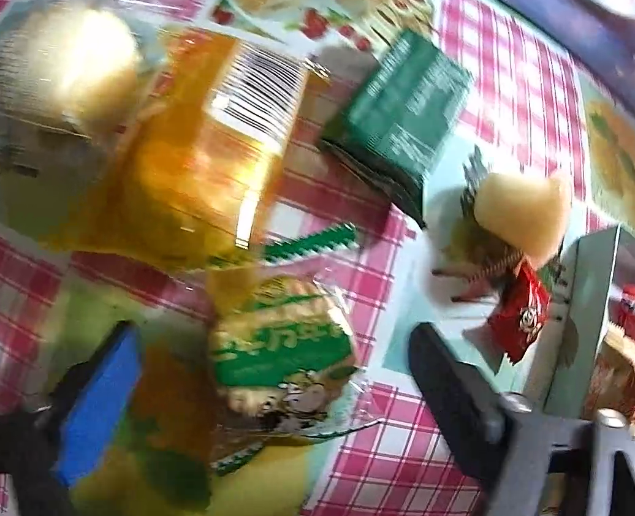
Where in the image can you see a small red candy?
(519,313)

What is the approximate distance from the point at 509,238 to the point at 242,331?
11.6 cm

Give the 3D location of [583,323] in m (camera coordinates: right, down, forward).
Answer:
(0.138, 0.036, 0.156)

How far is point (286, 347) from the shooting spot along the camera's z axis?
117mm

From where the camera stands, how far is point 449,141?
17.0 cm

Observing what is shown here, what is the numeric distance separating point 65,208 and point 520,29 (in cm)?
30.1

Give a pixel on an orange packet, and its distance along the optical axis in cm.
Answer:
(206, 147), 9.1 cm

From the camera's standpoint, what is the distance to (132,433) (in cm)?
11.9

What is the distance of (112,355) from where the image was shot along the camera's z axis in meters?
0.083

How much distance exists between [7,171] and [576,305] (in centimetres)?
28.6

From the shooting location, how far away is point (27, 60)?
88mm

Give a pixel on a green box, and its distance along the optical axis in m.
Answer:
[403,111], 0.137 m

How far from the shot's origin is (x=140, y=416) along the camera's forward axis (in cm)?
12.0

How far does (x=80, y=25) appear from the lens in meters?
0.095

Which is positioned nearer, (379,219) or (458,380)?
(458,380)

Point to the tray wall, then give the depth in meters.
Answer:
[580, 295], 0.167 meters

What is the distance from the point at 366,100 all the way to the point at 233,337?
0.098 m

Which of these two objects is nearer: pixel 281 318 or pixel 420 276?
pixel 281 318

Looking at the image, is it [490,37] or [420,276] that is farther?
[490,37]

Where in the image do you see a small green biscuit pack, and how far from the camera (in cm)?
[280, 356], 11.6 cm

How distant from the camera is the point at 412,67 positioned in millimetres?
140

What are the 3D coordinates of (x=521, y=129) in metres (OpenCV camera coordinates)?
(0.120, -0.070, 0.185)

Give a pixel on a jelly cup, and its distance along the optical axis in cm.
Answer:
(525, 209), 13.9 cm
